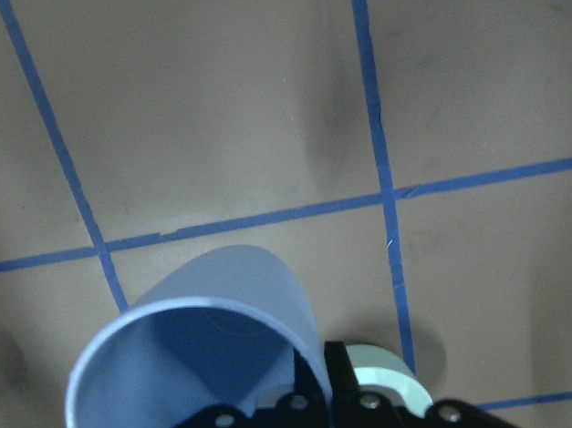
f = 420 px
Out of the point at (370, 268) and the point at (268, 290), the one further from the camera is the point at (370, 268).
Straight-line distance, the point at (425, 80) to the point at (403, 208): 10cm.
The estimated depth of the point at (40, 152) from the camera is 33cm.
